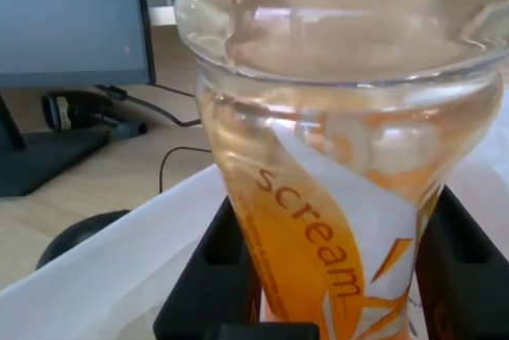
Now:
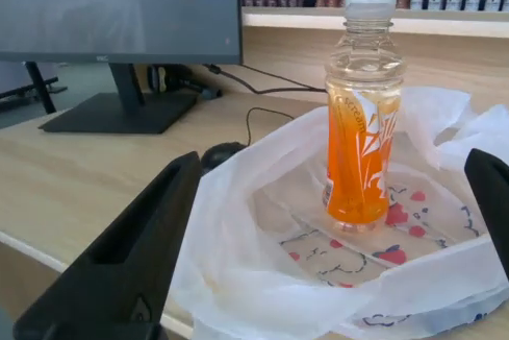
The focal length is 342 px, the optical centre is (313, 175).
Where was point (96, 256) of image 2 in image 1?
on the gripper
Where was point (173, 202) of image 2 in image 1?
on the gripper
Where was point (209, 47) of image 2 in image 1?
[99, 58]
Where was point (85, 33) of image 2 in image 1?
out of view
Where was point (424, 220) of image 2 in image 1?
out of view
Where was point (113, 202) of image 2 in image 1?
out of view
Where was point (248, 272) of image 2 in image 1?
out of view
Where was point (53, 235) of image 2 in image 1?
out of view
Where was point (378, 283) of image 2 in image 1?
out of view
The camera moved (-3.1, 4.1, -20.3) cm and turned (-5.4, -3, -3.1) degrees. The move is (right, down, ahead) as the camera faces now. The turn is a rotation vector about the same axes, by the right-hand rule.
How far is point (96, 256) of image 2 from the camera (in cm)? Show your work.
In image 1: it moves with the camera, so can't triangulate
Estimated depth ≈ 7.7 cm
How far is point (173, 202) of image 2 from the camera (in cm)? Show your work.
In image 1: it moves with the camera, so can't triangulate
Estimated depth ≈ 9.7 cm
